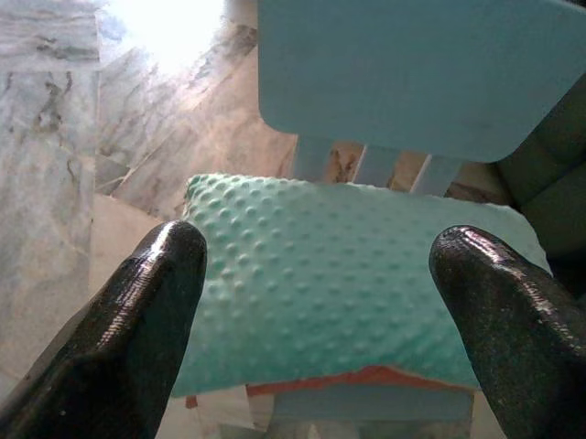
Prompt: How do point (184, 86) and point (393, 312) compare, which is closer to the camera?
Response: point (393, 312)

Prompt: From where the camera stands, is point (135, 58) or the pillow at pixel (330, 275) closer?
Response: the pillow at pixel (330, 275)

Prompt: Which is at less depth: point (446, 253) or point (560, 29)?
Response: point (446, 253)

